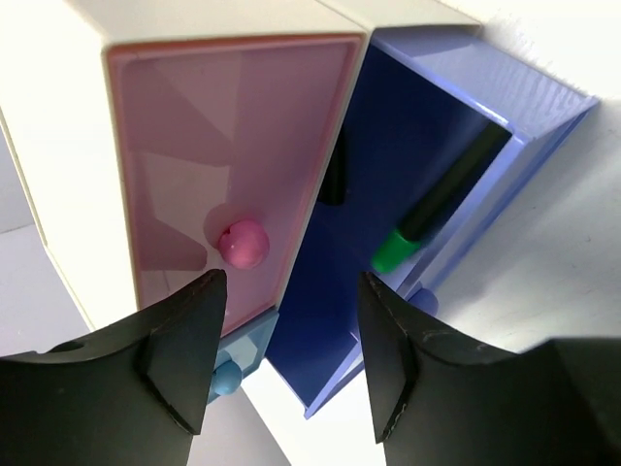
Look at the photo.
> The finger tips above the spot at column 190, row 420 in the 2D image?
yes
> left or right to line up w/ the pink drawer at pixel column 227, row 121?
left
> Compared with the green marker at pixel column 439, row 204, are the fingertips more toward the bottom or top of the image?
bottom
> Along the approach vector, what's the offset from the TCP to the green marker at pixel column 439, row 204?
roughly 2.3 inches
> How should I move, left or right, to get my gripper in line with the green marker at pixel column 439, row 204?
right
